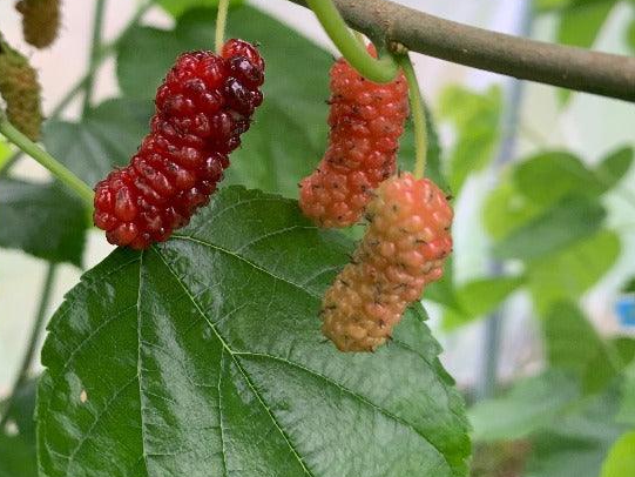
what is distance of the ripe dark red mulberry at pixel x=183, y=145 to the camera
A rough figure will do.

The estimated depth of the ripe dark red mulberry at pixel x=183, y=145 from the camera is 0.18 meters.

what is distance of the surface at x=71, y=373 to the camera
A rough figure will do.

The estimated depth of the surface at x=71, y=373 from the camera is 0.19 meters.

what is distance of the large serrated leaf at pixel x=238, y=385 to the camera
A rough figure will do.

The estimated depth of the large serrated leaf at pixel x=238, y=385 from the camera is 0.19 meters.

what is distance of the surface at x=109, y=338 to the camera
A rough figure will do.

The estimated depth of the surface at x=109, y=338 from the camera is 0.20 meters.

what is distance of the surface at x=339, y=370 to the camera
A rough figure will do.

The estimated depth of the surface at x=339, y=370 from the camera is 0.20 meters.

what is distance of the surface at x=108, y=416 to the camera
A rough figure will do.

The estimated depth of the surface at x=108, y=416 from the camera is 0.19 meters.

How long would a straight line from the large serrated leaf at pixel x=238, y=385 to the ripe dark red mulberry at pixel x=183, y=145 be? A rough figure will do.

The ripe dark red mulberry at pixel x=183, y=145 lies at a distance from the large serrated leaf at pixel x=238, y=385 of about 0.04 meters.

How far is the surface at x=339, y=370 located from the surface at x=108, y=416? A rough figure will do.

The surface at x=339, y=370 and the surface at x=108, y=416 sit about 0.03 meters from each other.

